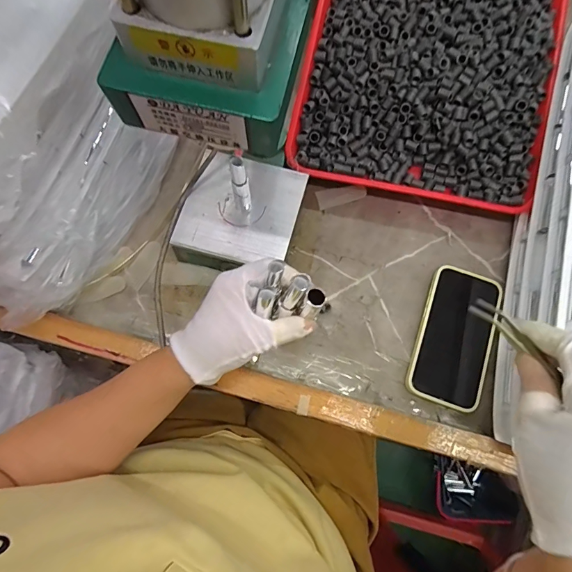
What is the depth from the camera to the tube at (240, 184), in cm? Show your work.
Opposite edges: (235, 155), (245, 213)
Physical span across the view ≈ 5.8 cm
Apparent span = sqrt((245 - 235)^2 + (213 - 155)^2) = 59 px
Focal length ≈ 390 px
Depth = focal length * physical span / apparent span = 390 * 5.8 / 59 = 38.3 cm
